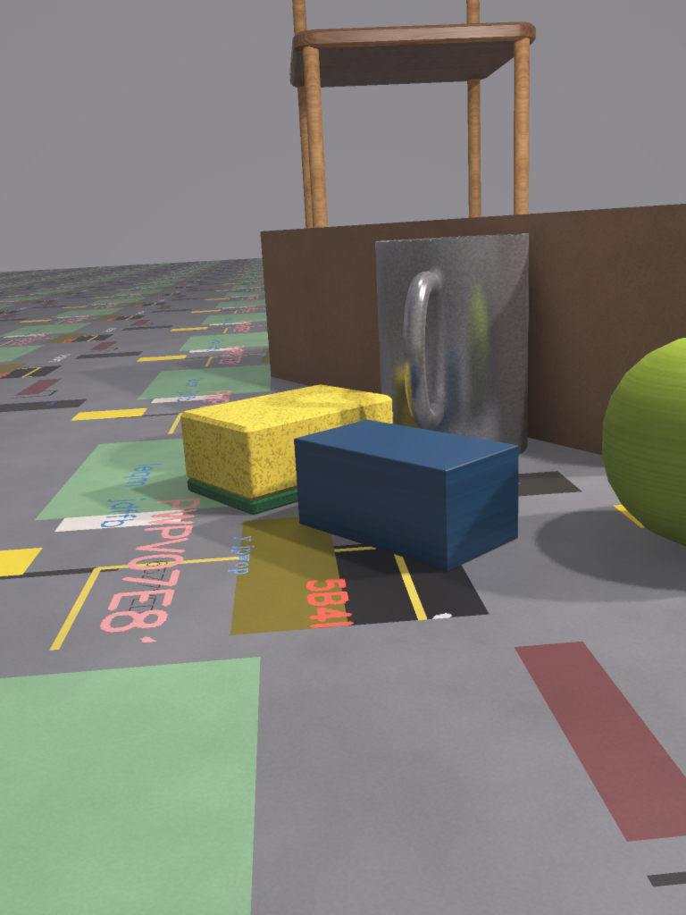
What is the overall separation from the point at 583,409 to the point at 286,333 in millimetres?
310

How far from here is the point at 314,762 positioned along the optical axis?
18.9 cm

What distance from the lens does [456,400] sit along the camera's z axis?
410 millimetres

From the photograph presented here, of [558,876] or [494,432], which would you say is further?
[494,432]

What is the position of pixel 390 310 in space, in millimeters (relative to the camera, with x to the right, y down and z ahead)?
(24, -73, 417)

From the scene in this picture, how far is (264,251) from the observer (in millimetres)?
682

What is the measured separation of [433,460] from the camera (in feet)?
0.963

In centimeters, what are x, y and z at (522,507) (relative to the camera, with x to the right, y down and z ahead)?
(7.6, 2.1, 35.2)

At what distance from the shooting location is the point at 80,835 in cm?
17.0

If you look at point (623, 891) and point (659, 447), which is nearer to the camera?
point (623, 891)

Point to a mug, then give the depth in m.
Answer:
[456, 334], 0.402 m

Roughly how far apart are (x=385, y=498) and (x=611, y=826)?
156mm

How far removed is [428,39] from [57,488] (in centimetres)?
132.6

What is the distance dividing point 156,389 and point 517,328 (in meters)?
0.360

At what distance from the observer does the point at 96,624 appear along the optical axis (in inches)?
10.40

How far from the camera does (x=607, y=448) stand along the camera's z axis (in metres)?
0.295

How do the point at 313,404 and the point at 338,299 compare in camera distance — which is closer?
the point at 313,404

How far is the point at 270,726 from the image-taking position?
0.204m
